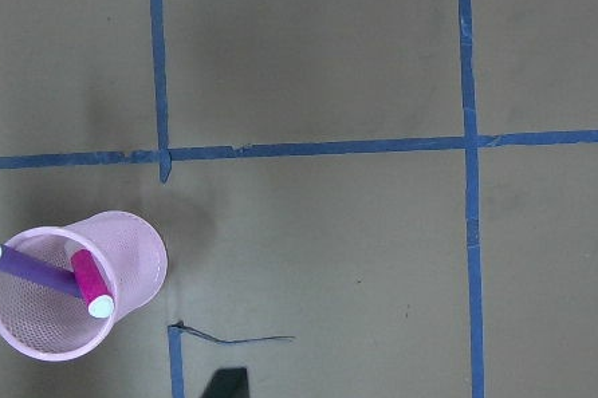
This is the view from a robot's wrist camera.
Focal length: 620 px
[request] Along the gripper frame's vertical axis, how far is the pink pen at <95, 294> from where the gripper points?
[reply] The up/down move of the end effector in its own frame that lines it up with the pink pen at <95, 294> is 5.7 cm down.
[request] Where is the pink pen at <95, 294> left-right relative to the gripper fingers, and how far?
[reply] 19.9 cm to the left to line up with the pink pen at <95, 294>.
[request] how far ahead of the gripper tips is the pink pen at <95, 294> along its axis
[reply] About 23.1 cm, forward only.
